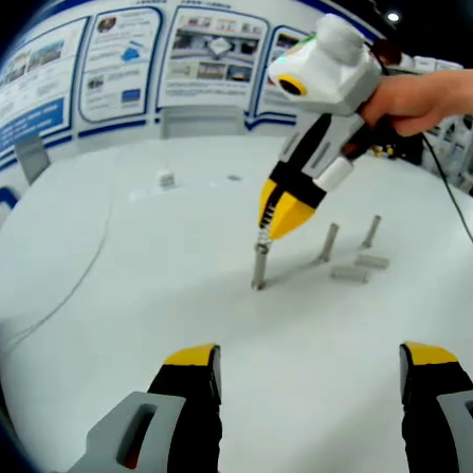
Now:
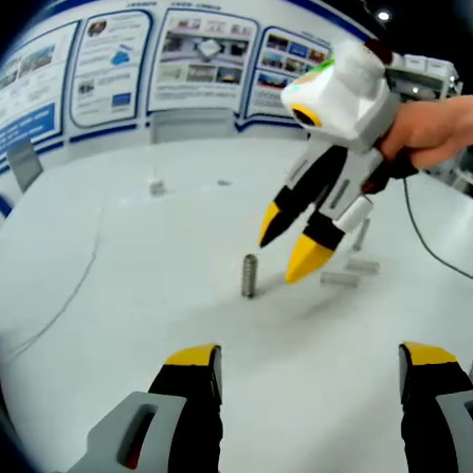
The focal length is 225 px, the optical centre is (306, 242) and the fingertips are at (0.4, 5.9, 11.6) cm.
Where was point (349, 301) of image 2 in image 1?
[356, 296]
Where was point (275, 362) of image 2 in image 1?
[280, 354]
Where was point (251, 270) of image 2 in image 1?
[261, 260]
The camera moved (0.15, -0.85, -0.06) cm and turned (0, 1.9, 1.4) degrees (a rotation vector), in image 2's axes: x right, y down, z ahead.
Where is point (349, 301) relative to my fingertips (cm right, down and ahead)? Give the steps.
Same point in image 1: (356, 296)
Lens distortion: small
Corrected for the turn = (356, 296) rotated by (0, -1.9, -1.4) degrees = (350, 294)
Parallax in y = 294 - 301 = -7 px, too small to triangulate
Estimated depth ≈ 27.9 cm
Right of the camera ≈ 5.4 cm
Down from the camera ≈ 7.6 cm
Offset = (right, down, depth) - fingertips = (5.4, 7.6, 27.9) - (0.4, 5.9, 11.6) = (5.0, 1.7, 16.3) cm
Between the fingers? no
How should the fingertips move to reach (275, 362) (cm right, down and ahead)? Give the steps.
Same point in image 1: (280, 354)
Lens distortion: too large to triangulate
Estimated depth ≈ 19.1 cm
Right of the camera ≈ -3.0 cm
Down from the camera ≈ 11.5 cm
Offset = (right, down, depth) - fingertips = (-3.0, 11.5, 19.1) - (0.4, 5.9, 11.6) = (-3.4, 5.6, 7.5) cm
Between the fingers? no
